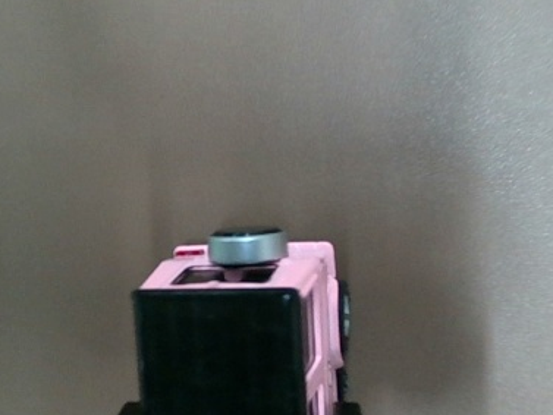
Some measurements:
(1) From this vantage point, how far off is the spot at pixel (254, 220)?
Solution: 6.7 in
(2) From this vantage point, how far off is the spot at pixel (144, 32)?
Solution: 6.7 in
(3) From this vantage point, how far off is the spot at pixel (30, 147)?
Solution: 7.2 in
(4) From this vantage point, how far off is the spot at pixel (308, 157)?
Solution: 6.4 in
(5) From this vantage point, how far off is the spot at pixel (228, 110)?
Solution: 6.6 in
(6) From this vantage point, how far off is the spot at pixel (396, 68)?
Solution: 6.2 in
